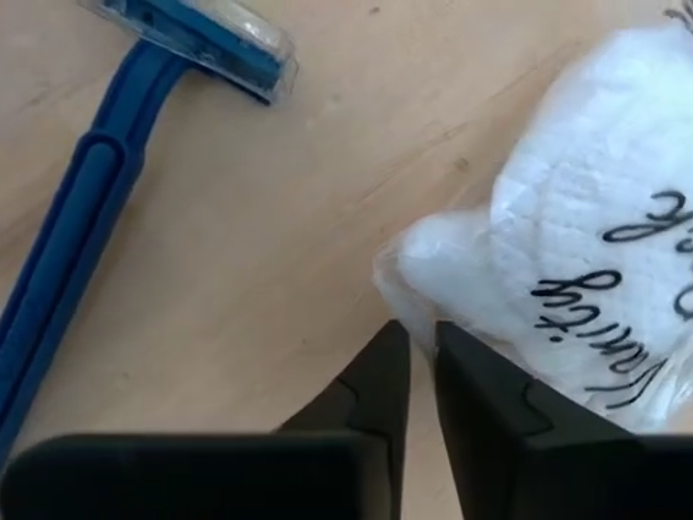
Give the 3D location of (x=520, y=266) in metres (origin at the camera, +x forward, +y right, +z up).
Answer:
(0.098, 0.038, -0.001)

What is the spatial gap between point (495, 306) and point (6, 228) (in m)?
0.103

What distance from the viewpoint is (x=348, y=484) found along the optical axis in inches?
1.40

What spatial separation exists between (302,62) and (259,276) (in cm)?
4.7

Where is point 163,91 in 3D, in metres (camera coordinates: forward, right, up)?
(0.088, -0.033, 0.031)

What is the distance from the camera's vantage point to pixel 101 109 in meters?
0.085

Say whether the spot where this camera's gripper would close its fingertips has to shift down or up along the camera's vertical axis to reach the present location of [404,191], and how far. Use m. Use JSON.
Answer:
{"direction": "up", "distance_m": 0.036}

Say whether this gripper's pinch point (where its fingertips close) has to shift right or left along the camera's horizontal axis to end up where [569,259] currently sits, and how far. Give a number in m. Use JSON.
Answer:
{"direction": "right", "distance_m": 0.030}

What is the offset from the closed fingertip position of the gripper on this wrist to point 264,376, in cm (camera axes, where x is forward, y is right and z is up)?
(0.2, -3.7, -0.7)

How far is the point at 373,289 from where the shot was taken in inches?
4.36

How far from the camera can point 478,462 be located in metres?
0.071

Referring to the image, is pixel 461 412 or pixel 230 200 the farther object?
pixel 230 200

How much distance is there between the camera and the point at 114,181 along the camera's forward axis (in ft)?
0.288

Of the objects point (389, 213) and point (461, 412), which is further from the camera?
point (389, 213)

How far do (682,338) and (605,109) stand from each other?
0.185 ft

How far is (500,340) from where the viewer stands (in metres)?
0.106

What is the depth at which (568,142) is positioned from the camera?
0.307 feet

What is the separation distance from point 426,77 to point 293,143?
1.32 inches

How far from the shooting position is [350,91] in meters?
0.103

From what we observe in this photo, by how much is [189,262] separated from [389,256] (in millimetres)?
44

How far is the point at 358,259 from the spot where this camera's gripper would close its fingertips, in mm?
25

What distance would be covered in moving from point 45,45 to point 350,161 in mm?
63

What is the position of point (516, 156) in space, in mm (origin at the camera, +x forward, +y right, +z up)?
(96, 36, 22)

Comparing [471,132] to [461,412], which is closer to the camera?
[461,412]

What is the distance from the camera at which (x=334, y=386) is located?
73 millimetres
